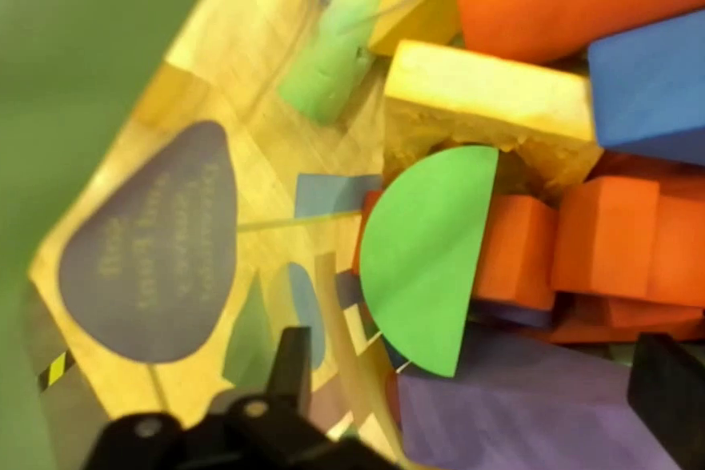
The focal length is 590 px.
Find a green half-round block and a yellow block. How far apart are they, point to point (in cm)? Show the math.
Green half-round block: pixel (427, 219), depth ≈ 20.2 cm
Yellow block: pixel (466, 97), depth ≈ 19.4 cm
Difference in the image plane ≈ 4.1 cm
Depth difference = 20.2 - 19.4 = 0.8 cm
Total distance = sqrt(difference in the image plane^2 + depth difference^2) = sqrt(4.1^2 + 0.8^2) = 4.2 cm
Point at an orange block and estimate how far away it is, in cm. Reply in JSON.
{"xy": [520, 29], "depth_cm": 19.2}
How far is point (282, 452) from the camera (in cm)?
9.8
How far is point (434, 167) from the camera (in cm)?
20.2
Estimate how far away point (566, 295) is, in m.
0.241
